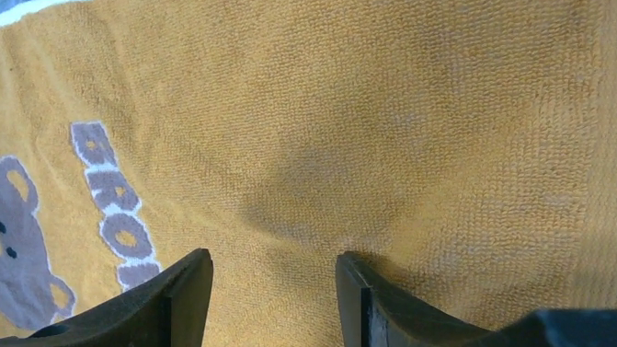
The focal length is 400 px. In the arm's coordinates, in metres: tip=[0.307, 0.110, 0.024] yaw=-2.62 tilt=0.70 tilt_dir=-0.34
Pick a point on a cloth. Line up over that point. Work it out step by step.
Cloth: at (426, 130)
Spot straight below the gripper: (294, 244)
Gap right in the image ≈ 0.047 m
Gap up in the image ≈ 0.050 m
Image right, in the arm's axes = (cos(yaw), sin(yaw)) = (cos(-2.62), sin(-2.62)) = (-0.867, -0.498)
Image up, in the arm's axes = (-sin(yaw), cos(yaw)) = (0.498, -0.867)
Move = gap right × image right + gap up × image up = 0.047 × (-0.867, -0.498) + 0.050 × (0.498, -0.867) = (-0.016, -0.067) m
Target = tip + move = (0.307, 0.110) + (-0.016, -0.067) = (0.291, 0.043) m
Length of the move = √((-0.016)² + (-0.067)²) = 0.069 m
Lined up before moving (within 0.02 m)? 0.069 ≥ 0.02, so no
